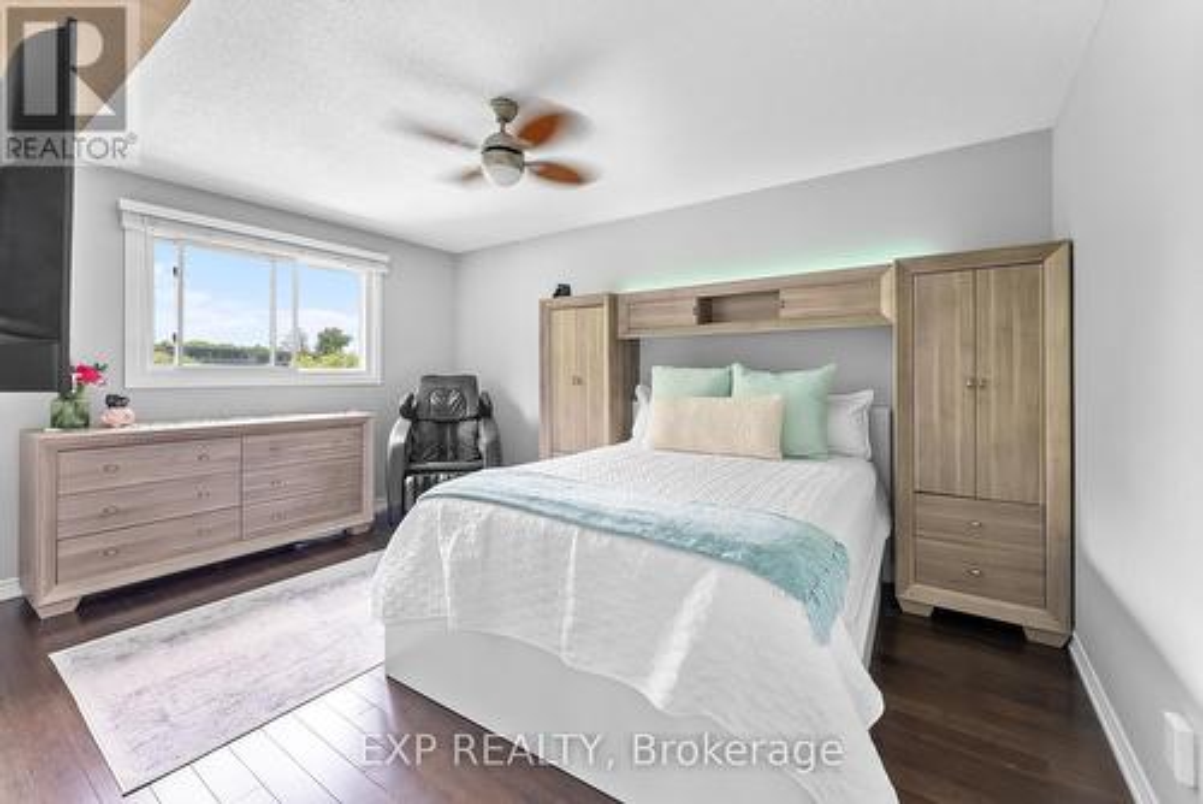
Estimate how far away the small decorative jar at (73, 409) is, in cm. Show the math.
Edge pixels: (50, 410), (91, 410)
Physical size ≈ 22.2 cm
Apparent size = 91 - 50 = 41 px
Focal length ≈ 520 px
Distance = focal length * physical size / apparent size = 520 * 22.2 / 41 = 281.6 cm
